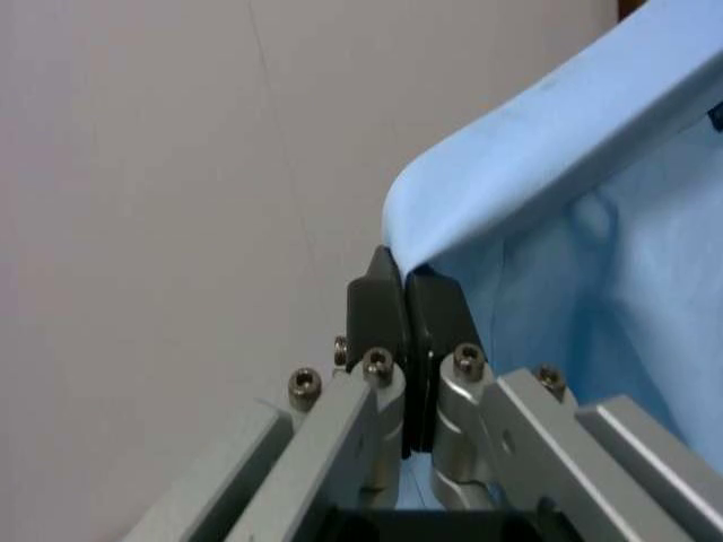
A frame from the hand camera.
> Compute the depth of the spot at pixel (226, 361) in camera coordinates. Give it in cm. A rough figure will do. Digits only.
64
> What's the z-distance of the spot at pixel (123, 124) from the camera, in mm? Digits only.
557
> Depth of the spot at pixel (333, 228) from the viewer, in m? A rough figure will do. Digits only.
0.67
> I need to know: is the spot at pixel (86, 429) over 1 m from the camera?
No
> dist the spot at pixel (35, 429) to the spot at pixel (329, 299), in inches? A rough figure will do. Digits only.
19
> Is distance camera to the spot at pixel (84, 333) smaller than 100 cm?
Yes
